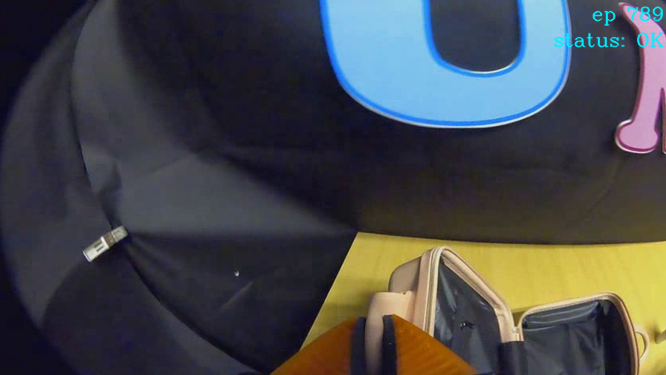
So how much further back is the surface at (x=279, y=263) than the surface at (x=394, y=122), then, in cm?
20.7 centimeters
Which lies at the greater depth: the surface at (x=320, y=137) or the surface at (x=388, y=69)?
the surface at (x=320, y=137)
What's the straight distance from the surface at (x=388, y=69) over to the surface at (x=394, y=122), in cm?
7.5 centimeters
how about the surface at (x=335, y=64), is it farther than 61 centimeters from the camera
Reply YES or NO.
NO
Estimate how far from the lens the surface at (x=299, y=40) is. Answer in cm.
24.2 centimeters
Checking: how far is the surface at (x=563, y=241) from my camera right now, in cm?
35.3 centimeters
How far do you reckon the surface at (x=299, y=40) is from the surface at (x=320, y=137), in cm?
14.7 centimeters
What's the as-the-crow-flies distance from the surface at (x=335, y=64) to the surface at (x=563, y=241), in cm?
54.9 centimeters
